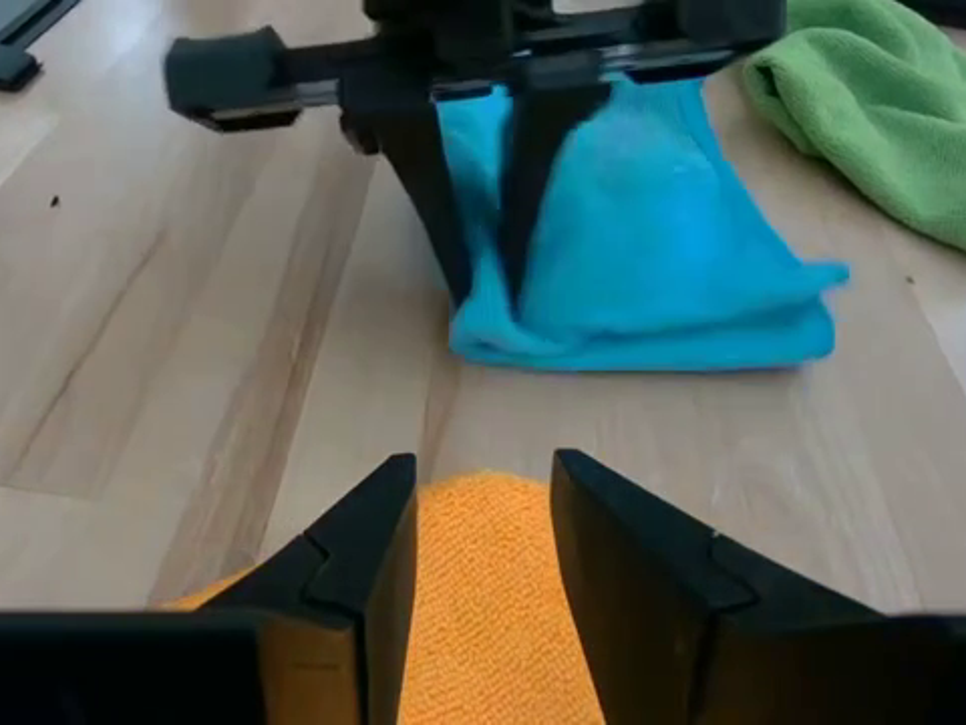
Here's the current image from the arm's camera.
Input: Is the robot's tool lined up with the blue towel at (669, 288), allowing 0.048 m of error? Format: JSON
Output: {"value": false}
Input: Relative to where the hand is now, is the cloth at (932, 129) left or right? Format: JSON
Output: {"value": "right"}
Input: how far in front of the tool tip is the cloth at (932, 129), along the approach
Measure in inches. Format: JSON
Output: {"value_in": 9.3}
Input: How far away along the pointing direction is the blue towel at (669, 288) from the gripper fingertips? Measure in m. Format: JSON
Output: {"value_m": 0.131}
